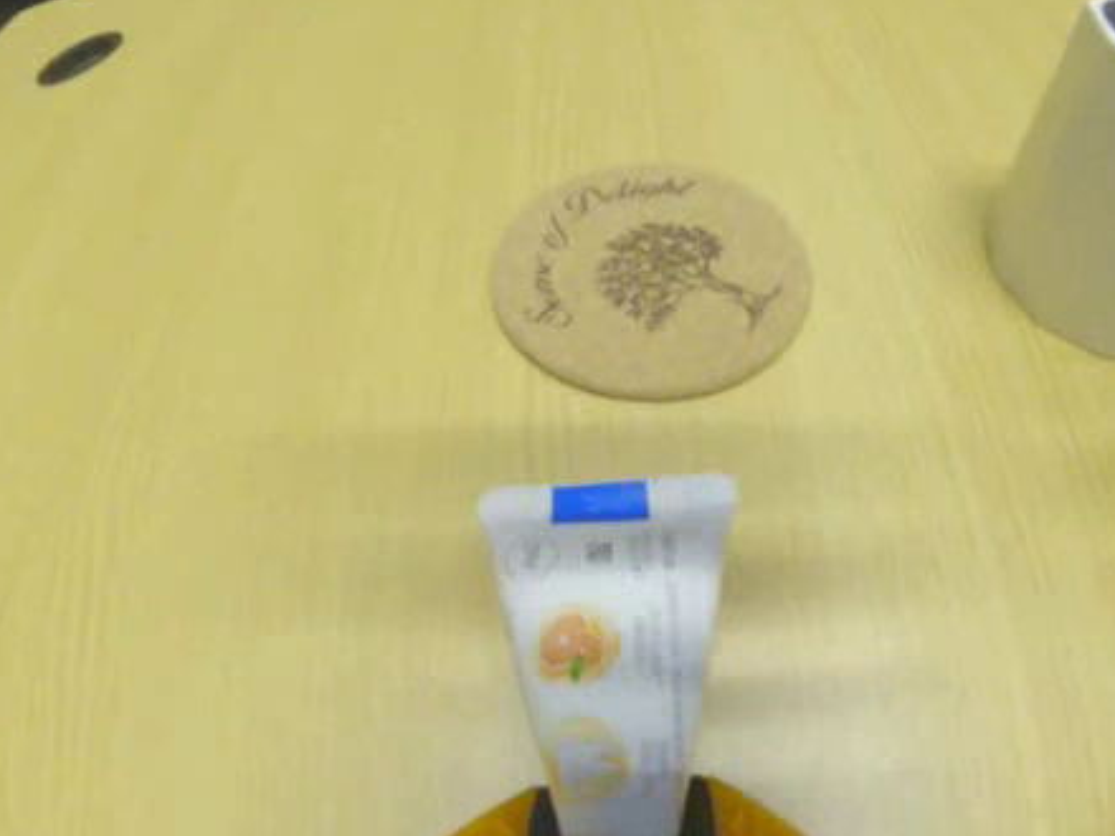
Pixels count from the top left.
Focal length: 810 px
The real width of the round cork coaster is roughly 9.1cm.
Looking at the white toothpaste tube and the round cork coaster, what sits nearer the lens is the white toothpaste tube.
